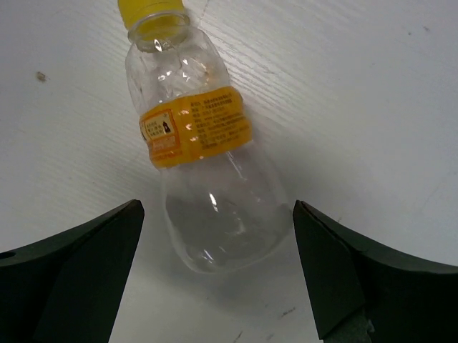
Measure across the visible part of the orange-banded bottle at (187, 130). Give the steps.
Real size ≈ 5.1 cm
Edges: (147, 144), (244, 113)
Size in the image = √((244 − 147)² + (144 − 113)²) = 102 px
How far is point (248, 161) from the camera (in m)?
0.176
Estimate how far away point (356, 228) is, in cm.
19.4
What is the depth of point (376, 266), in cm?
6.8
